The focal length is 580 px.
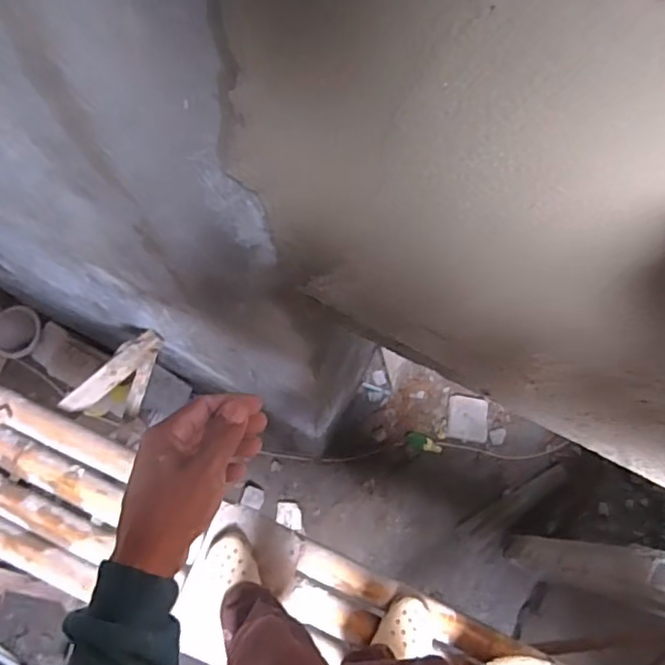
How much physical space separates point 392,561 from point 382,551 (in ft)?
0.202

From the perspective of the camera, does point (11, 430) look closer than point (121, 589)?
No

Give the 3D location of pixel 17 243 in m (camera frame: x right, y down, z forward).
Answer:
(-0.726, -0.204, 1.337)

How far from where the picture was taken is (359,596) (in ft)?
3.965

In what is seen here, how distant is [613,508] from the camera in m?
2.380

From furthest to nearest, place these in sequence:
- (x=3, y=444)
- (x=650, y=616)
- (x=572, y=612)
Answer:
(x=572, y=612) → (x=650, y=616) → (x=3, y=444)

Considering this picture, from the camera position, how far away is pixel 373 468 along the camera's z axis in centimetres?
266.3

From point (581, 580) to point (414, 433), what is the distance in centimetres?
88.4

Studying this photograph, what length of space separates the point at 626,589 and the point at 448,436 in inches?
35.27

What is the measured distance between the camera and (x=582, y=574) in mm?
2244

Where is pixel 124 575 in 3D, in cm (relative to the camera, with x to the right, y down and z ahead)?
(-12.9, 15.0, 35.8)

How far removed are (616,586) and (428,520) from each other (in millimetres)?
797

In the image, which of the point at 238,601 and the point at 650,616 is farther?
the point at 650,616

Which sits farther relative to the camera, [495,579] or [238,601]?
[495,579]

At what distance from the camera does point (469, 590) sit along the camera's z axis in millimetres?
2520

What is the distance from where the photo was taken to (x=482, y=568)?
251.9 cm

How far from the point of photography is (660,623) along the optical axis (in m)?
2.003

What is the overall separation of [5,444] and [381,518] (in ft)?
5.783

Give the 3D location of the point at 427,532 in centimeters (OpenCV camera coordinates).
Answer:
(43.0, 90.9, 263.6)

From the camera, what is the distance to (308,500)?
254.2cm

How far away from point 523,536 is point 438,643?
1495mm

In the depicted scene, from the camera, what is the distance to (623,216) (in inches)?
12.14

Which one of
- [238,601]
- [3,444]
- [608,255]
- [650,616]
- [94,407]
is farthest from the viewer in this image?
[650,616]
